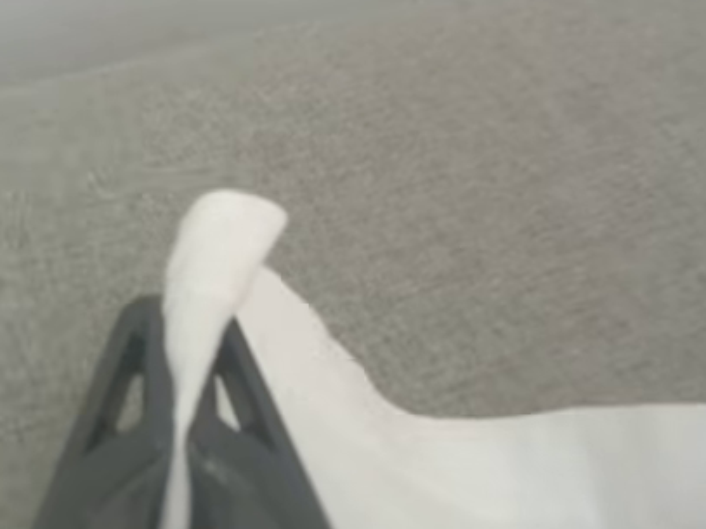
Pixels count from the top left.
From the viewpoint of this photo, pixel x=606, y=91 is 23.2 cm away.
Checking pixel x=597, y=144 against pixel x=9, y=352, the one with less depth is pixel x=9, y=352.
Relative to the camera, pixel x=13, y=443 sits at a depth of 12.1 cm.
